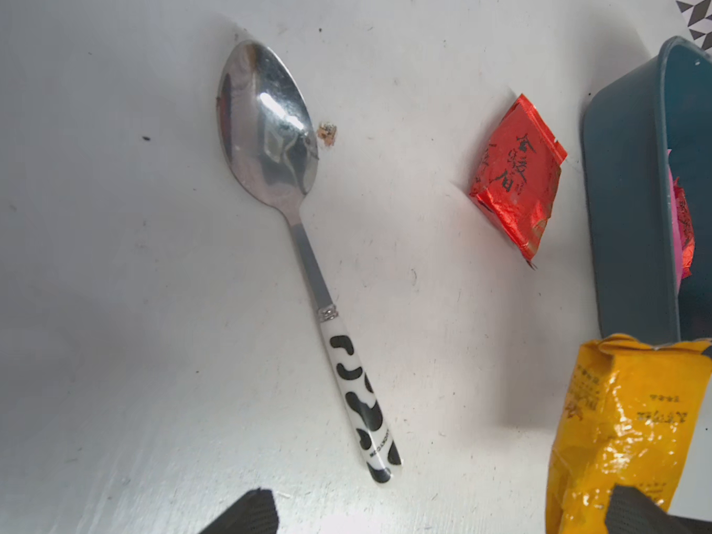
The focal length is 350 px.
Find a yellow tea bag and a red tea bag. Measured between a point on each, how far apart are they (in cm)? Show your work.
Yellow tea bag: at (637, 385), depth ≈ 16.3 cm
Red tea bag: at (515, 187), depth ≈ 21.2 cm
Gap across the image ≈ 10.7 cm
Depth gap = 21.2 - 16.3 = 4.9 cm
Distance = √(gap across the image² + depth gap²) = √(10.7² + 4.9²) = 11.8 cm
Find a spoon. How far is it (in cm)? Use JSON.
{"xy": [266, 129], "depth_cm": 12.9}
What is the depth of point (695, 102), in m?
0.322
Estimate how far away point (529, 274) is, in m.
0.256
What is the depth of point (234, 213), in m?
0.138
